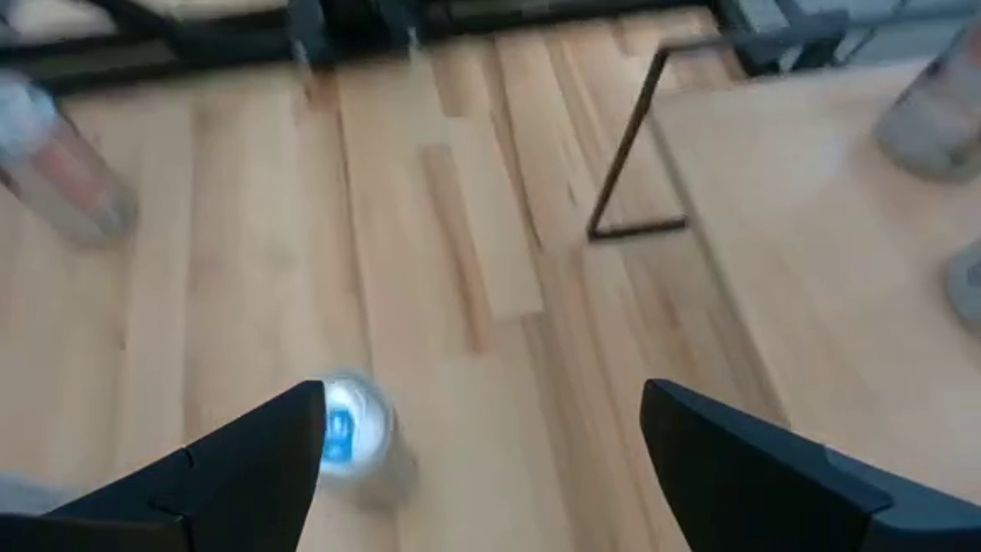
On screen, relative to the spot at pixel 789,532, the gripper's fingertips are higher.
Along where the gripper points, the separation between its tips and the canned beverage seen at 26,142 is 27.6 centimetres.
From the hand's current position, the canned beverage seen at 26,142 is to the left.
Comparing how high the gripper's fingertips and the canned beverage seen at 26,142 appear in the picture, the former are lower.
